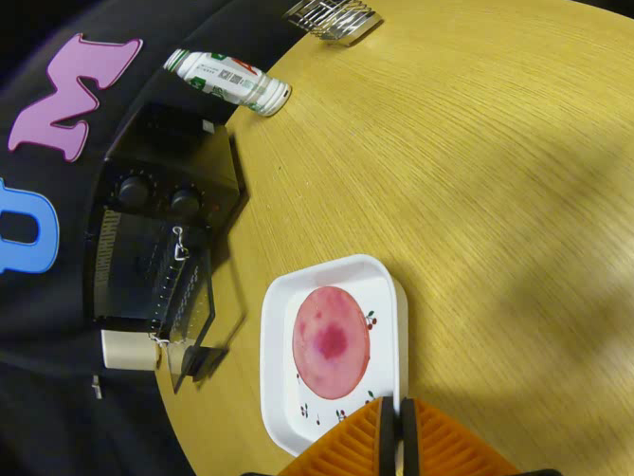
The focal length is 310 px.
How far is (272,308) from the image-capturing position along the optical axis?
0.250 metres

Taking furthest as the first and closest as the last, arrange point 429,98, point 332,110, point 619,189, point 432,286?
1. point 332,110
2. point 429,98
3. point 432,286
4. point 619,189

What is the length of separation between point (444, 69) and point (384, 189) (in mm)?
136

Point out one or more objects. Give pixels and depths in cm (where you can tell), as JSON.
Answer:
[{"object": "black toaster oven", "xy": [152, 227]}, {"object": "handle", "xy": [203, 361], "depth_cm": 36.0}, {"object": "wire rack", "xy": [331, 14]}, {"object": "white square plate", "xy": [280, 378], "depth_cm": 23.2}, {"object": "wooden table", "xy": [546, 208], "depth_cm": 13.6}, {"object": "green-and-white bottle", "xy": [228, 81], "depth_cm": 35.1}]

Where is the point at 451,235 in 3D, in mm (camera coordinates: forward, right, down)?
(178, 82, -3)

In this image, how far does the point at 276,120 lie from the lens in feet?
1.330

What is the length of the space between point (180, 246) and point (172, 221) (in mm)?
36

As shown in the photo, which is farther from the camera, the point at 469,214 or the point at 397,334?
the point at 469,214

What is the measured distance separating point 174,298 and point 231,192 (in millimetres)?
197

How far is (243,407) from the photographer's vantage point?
330mm

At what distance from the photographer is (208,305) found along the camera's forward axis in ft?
1.001

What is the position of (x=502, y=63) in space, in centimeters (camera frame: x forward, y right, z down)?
(17.5, 12.7, -16.6)

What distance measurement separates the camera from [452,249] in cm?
17.5

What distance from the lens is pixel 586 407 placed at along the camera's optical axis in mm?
88

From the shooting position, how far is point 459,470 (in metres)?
0.063

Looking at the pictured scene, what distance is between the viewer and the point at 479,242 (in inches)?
6.41

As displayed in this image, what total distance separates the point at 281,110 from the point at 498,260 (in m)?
0.370

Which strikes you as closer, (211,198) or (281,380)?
(281,380)
